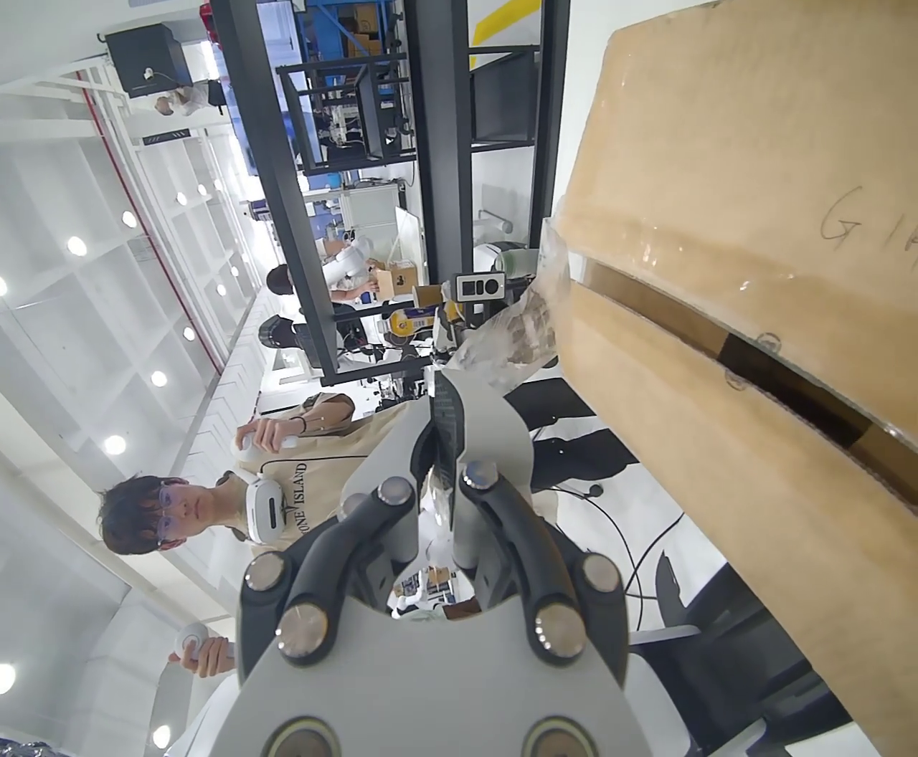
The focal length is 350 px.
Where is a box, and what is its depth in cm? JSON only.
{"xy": [396, 279], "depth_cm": 175.2}
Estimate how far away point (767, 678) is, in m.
0.608
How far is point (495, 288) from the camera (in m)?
0.428
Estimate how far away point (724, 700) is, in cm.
64.3
